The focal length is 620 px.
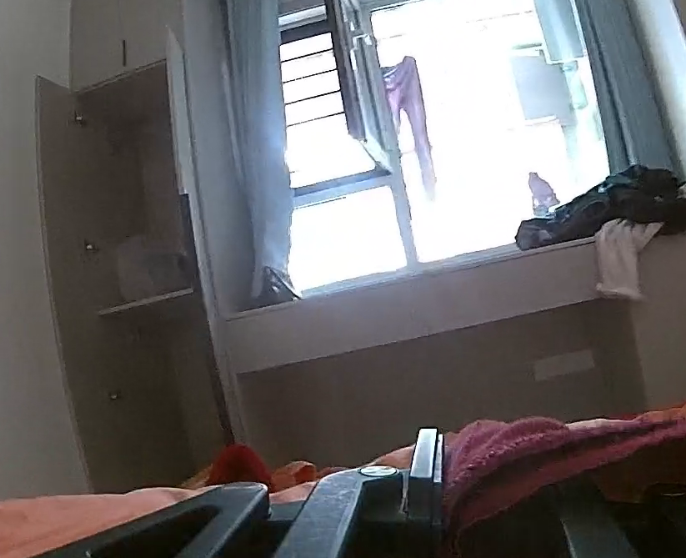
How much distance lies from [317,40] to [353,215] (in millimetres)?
910

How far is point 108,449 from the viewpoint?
2165 mm

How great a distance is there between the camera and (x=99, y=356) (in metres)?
2.251

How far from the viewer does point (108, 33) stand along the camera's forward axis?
7.763ft

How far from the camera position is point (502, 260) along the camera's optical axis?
2.015m

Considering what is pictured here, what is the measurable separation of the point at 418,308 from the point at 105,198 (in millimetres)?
1402

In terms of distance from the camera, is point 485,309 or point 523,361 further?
point 523,361

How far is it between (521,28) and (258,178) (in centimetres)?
157.7

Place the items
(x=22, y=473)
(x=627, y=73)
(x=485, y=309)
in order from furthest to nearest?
(x=627, y=73), (x=485, y=309), (x=22, y=473)

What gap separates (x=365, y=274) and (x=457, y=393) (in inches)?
26.60

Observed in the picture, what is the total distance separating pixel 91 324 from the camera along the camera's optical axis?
2247mm

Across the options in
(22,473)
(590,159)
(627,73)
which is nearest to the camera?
(22,473)

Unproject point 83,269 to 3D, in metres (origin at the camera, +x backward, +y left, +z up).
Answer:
(-2.261, 1.004, 0.040)

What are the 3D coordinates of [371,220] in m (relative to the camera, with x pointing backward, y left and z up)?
(-2.822, -0.126, 0.263)

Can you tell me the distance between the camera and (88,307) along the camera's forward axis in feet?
7.368

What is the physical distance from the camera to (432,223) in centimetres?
290.2

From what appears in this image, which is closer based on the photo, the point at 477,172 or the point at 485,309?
the point at 485,309

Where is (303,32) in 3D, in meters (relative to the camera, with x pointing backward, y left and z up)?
(-2.934, 0.229, 1.213)

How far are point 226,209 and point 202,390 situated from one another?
2.766 ft

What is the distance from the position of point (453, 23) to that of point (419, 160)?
764 millimetres

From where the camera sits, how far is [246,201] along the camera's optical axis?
2.646m

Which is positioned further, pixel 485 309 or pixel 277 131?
pixel 277 131

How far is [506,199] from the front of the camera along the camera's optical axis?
2927mm
